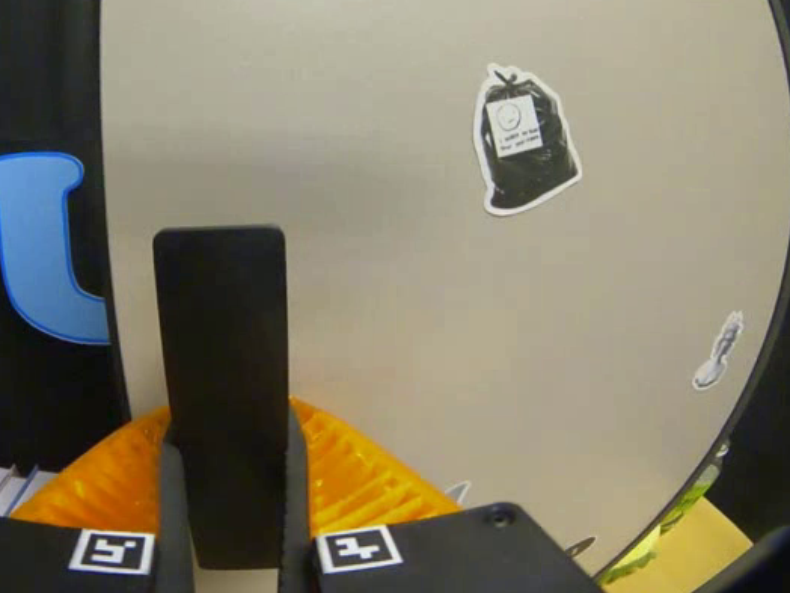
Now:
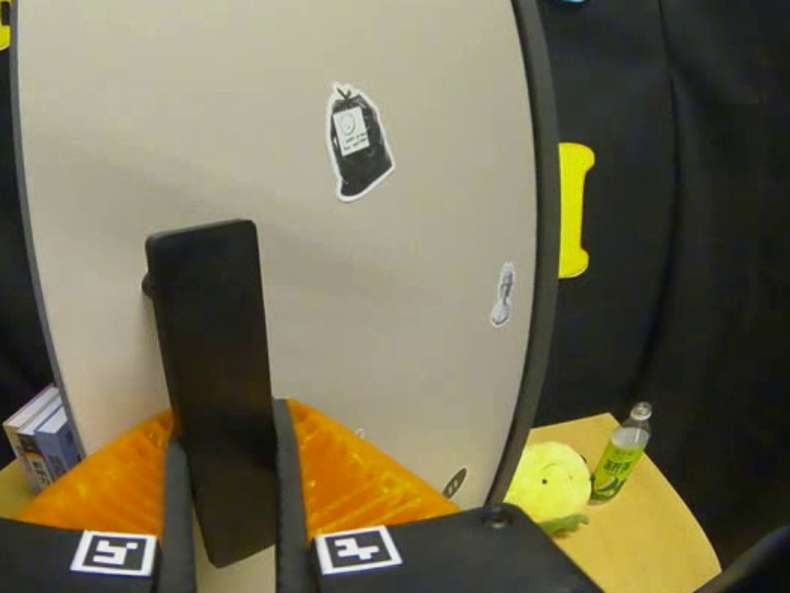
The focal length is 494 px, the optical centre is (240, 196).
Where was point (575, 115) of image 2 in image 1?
hidden
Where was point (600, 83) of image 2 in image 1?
hidden
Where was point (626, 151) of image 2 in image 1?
hidden
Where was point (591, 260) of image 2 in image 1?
hidden
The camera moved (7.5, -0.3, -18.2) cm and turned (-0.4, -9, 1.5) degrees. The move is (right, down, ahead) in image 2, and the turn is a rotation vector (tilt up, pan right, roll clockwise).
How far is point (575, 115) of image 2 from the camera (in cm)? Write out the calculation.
Same point in image 1: hidden, so can't triangulate
Depth by eye ≈ 79.7 cm
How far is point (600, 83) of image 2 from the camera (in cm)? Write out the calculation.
Same point in image 1: hidden, so can't triangulate
Depth by eye ≈ 78.2 cm
